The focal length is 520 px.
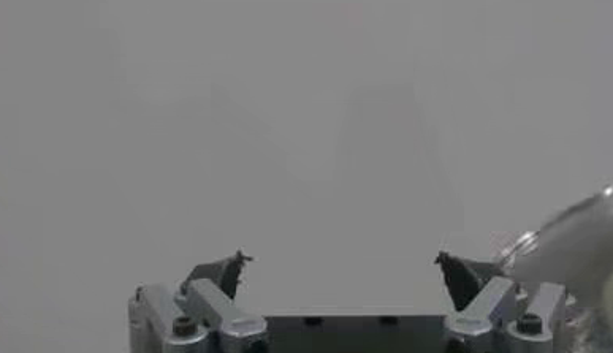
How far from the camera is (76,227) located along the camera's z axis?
1.498 ft

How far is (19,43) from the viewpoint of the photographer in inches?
17.63

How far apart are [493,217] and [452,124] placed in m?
0.097

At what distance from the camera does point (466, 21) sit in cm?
49.0

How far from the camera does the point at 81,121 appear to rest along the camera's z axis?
17.90 inches

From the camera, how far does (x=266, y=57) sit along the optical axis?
470 millimetres

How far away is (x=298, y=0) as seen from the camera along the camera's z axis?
47.3 cm

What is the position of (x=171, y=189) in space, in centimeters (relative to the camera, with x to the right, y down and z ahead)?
(-11.9, 1.1, 46.4)

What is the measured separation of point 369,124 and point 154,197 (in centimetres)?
20.4

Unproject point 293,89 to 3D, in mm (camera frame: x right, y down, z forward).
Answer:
(-12, -80, 473)

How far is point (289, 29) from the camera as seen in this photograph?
1.549 ft

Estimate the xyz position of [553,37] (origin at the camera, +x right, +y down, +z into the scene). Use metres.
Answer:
(0.243, -0.137, 0.499)

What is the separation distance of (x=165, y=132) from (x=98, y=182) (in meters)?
0.072

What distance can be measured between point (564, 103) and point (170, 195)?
0.385 meters

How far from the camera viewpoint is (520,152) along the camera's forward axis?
0.497 meters

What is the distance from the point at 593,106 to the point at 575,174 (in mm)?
70

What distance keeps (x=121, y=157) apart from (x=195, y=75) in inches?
3.83

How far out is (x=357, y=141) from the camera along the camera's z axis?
1.576 feet
